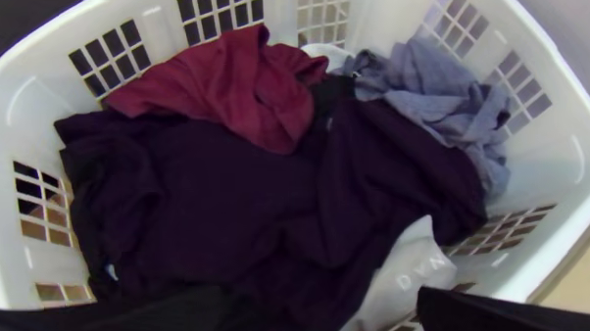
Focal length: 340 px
**Give me the range from the camera to the white basket at (x=571, y=174). Use cm.**
27.4 cm

**Give me the range from the camera to the spot at (x=469, y=187). Use cm.**
31.0 cm

**Give me the range from the camera to the spot at (x=425, y=1). Use cm.**
39.6 cm

